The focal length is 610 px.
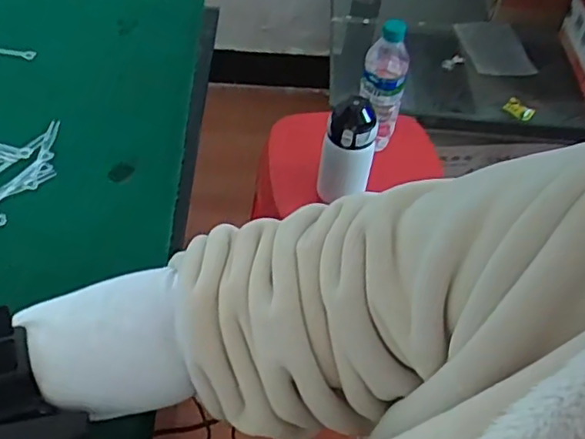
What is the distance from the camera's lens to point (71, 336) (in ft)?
1.18

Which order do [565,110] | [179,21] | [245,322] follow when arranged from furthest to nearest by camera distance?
[565,110], [179,21], [245,322]

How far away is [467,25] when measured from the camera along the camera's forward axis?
4.012 feet

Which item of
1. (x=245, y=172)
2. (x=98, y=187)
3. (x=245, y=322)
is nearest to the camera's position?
(x=245, y=322)

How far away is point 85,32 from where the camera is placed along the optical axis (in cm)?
66.1

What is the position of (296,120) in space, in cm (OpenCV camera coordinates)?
(0.7, -16.1, 100.3)

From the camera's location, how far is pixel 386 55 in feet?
2.90

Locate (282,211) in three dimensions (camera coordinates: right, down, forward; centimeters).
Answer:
(-1.8, -1.4, 103.5)

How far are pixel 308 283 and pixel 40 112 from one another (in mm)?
390

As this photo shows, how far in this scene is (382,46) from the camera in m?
0.87

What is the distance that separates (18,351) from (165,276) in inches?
3.77

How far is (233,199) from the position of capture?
145.1cm

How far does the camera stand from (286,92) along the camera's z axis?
1.75m

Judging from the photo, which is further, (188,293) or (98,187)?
(98,187)

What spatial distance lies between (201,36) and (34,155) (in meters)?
0.22

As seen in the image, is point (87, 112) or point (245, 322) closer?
point (245, 322)

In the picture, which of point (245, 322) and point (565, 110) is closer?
point (245, 322)

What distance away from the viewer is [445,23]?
4.121ft

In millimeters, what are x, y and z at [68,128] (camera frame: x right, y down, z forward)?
(-203, -83, 558)

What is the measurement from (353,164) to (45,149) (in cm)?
44.9

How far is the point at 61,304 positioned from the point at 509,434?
295mm

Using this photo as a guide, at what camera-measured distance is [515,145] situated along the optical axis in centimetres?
139.7

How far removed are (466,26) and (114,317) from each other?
41.76 inches
